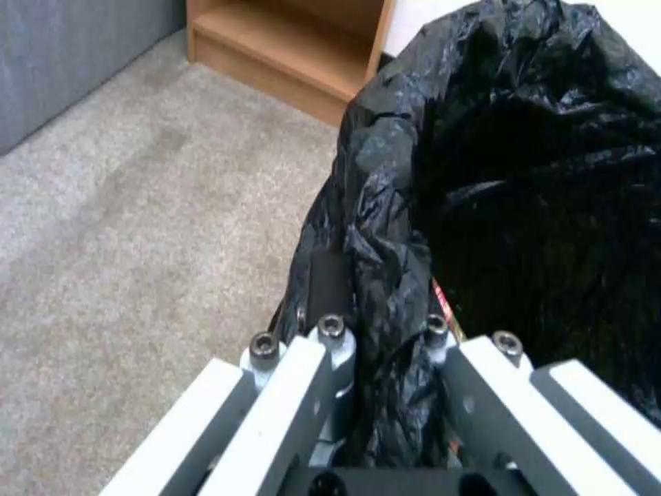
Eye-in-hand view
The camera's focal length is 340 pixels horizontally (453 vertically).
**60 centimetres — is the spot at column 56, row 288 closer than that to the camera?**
Yep.

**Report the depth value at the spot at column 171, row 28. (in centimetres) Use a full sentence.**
The spot at column 171, row 28 lies at roughly 75.8 centimetres from the camera.

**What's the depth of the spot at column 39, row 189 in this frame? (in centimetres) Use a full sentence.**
The depth of the spot at column 39, row 189 is 44.9 centimetres.

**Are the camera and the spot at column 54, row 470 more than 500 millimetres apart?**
Nope.

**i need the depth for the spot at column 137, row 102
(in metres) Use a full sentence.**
The range from the camera to the spot at column 137, row 102 is 0.606 metres.

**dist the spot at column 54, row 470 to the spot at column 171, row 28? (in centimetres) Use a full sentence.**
The distance separating the spot at column 54, row 470 and the spot at column 171, row 28 is roughly 70.4 centimetres.

